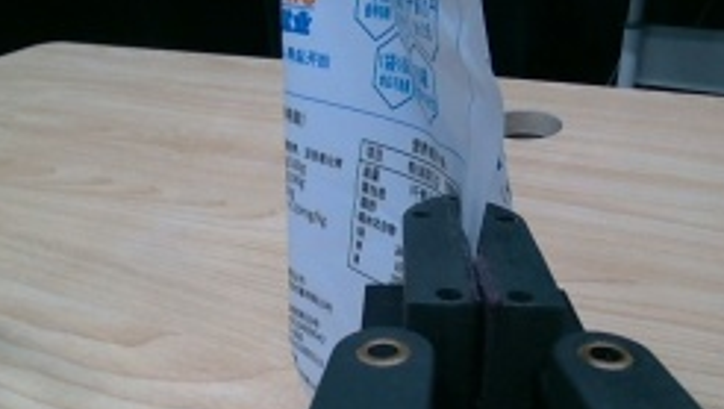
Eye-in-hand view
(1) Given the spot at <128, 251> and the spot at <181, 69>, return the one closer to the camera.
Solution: The spot at <128, 251>
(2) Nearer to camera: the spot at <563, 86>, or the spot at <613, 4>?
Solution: The spot at <563, 86>
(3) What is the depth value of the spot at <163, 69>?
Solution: Around 0.582 m
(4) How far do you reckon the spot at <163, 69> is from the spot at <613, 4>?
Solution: Around 1.256 m
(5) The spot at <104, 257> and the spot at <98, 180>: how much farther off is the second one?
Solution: Around 0.077 m
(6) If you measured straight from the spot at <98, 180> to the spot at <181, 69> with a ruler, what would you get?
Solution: Around 0.214 m
